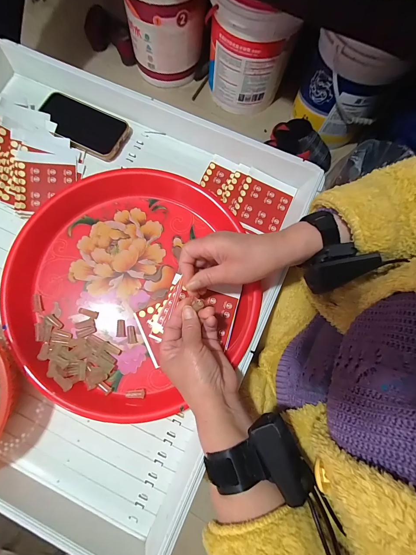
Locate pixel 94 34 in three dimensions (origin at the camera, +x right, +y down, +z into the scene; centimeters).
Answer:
(-48.8, -102.2, 109.8)

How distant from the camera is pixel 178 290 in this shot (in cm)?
35.4

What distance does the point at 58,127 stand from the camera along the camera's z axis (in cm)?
40.7

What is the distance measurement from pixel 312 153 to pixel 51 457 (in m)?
1.07

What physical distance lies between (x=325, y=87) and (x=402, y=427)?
3.269 feet

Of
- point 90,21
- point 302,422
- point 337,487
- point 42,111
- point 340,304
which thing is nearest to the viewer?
point 337,487

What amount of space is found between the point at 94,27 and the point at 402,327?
1.52 m

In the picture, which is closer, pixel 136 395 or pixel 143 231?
pixel 136 395

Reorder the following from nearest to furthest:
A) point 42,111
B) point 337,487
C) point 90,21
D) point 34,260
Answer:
point 337,487
point 34,260
point 42,111
point 90,21

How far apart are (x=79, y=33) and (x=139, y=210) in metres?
1.66

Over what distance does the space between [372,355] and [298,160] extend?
0.993 feet

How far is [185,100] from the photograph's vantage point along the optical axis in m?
1.08

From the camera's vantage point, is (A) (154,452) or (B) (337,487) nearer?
(B) (337,487)

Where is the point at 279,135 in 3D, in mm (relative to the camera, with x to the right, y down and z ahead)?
(251, -510, 982)

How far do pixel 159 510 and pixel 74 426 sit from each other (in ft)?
0.50

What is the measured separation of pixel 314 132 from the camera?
94.4 cm

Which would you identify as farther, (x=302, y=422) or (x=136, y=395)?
(x=136, y=395)

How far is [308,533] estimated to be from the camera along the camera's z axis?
0.22m

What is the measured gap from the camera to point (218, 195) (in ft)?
1.35

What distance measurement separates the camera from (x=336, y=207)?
0.932 ft

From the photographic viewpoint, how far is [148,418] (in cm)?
29.4

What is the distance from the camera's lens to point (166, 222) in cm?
39.1

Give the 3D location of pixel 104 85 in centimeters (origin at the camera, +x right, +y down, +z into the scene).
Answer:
(-17.0, -30.4, 41.2)
